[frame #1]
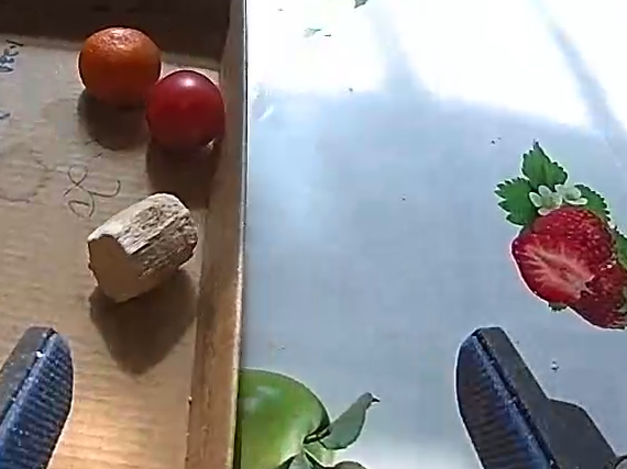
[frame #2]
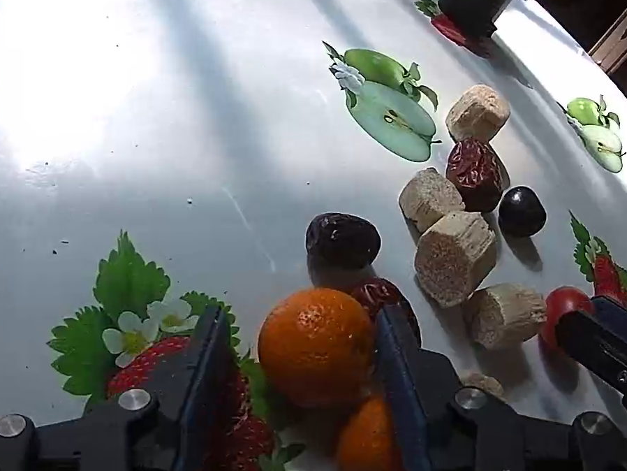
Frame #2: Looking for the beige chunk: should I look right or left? right
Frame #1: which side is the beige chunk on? left
